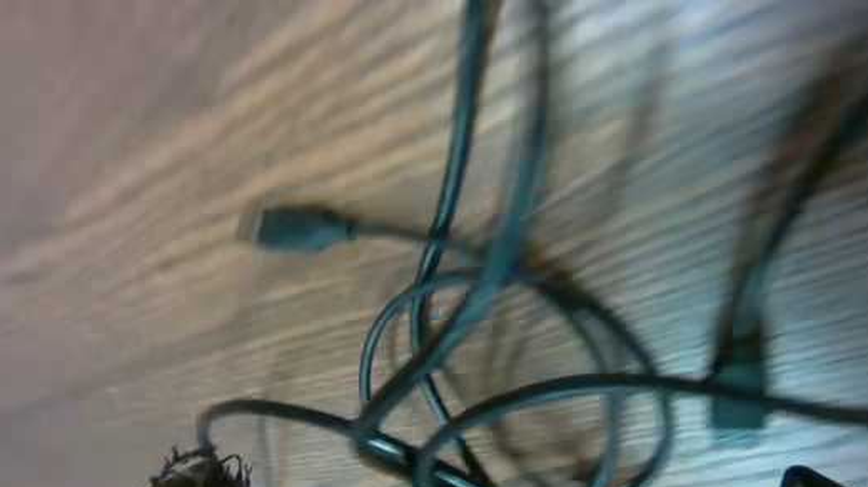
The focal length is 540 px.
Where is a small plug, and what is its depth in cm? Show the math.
Location: (287, 227)
Endpoints: (298, 205), (298, 251)
Size in the image = 251 - 205 = 46 px
True size ≈ 1.7 cm
Distance = focal length * true size / size in the image = 540 * 1.7 / 46 = 20.0 cm
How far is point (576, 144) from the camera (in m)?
0.140
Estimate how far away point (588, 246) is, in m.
0.152
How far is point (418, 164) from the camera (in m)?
0.161
